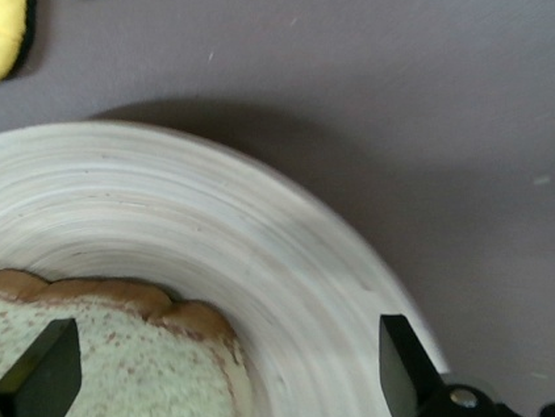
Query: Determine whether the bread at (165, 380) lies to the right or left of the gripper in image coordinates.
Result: left
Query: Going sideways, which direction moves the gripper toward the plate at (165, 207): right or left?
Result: left
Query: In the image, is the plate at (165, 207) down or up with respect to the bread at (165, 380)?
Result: up
